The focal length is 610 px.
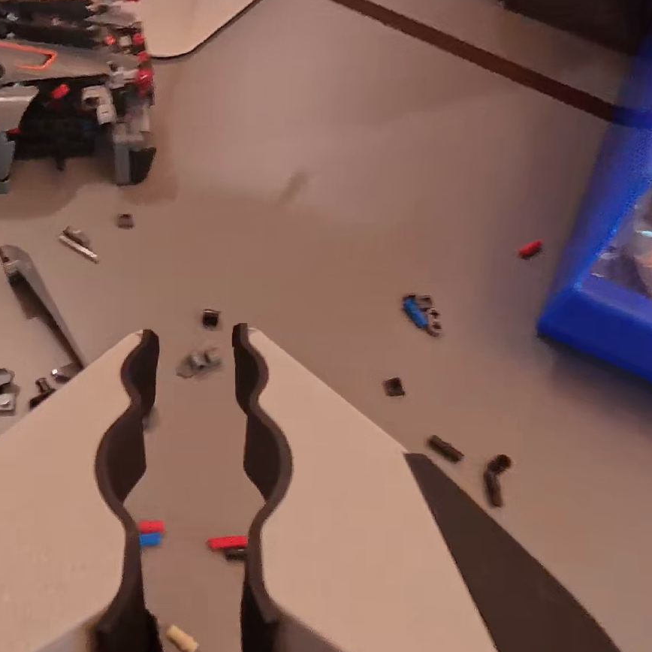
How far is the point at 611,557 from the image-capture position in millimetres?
284

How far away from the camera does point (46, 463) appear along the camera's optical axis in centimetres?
8.2

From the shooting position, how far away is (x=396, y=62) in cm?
46.1

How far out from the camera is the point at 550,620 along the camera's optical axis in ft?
0.241

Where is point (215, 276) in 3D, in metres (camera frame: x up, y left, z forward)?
(0.024, 0.062, 0.320)

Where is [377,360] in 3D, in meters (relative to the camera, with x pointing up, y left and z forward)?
(-0.020, -0.021, 0.314)

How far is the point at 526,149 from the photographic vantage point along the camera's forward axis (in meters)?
0.435

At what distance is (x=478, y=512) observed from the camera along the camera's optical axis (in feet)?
0.289

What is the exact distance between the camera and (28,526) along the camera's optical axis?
7.1 cm

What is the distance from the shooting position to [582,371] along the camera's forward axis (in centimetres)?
34.1

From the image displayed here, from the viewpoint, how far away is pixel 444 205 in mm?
389
